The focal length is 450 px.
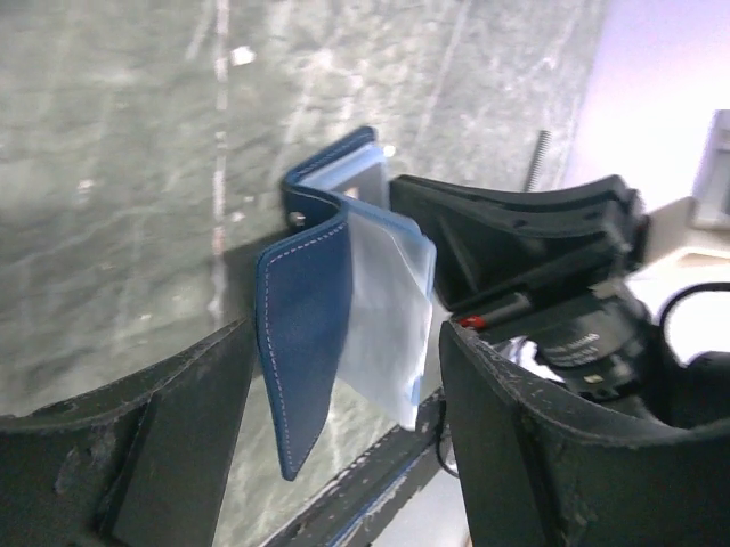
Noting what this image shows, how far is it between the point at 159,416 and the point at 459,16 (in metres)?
0.29

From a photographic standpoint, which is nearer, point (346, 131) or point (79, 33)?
point (79, 33)

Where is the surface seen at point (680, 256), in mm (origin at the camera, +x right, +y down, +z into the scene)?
(129, -8, 180)

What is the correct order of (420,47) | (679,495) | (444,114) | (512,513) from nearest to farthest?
(679,495)
(512,513)
(420,47)
(444,114)

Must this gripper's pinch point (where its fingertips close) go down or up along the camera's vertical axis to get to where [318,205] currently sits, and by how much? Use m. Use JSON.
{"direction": "up", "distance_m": 0.050}

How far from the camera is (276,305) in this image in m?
0.16

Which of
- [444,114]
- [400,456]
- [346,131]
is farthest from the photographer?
[400,456]

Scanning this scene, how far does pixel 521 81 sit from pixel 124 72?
1.191 feet

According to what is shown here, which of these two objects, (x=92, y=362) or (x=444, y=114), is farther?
(x=444, y=114)

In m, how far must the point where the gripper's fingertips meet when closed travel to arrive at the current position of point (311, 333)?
0.04

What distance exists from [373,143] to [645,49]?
0.59 metres

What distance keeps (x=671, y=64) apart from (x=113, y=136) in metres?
0.71

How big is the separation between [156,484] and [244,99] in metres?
0.14

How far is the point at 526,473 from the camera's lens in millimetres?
50

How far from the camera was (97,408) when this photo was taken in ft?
0.25

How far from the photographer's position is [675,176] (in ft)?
2.02

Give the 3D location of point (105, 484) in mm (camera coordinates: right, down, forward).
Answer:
(-32, 26, 55)

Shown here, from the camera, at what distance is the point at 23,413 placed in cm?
13.5

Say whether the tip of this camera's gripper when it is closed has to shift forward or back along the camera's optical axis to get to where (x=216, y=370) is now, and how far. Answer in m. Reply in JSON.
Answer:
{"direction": "back", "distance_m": 0.052}

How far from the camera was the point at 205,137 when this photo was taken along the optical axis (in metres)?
0.16

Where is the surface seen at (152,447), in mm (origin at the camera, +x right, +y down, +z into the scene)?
(-30, 24, 63)

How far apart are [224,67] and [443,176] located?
7.73 inches

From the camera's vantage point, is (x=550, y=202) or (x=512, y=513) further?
(x=550, y=202)

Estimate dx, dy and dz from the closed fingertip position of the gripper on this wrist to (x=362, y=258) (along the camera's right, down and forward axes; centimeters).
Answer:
(-0.2, -2.7, 4.0)

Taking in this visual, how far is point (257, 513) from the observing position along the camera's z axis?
0.25m

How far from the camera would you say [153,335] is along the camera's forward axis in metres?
0.17

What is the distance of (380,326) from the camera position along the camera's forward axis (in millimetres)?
195
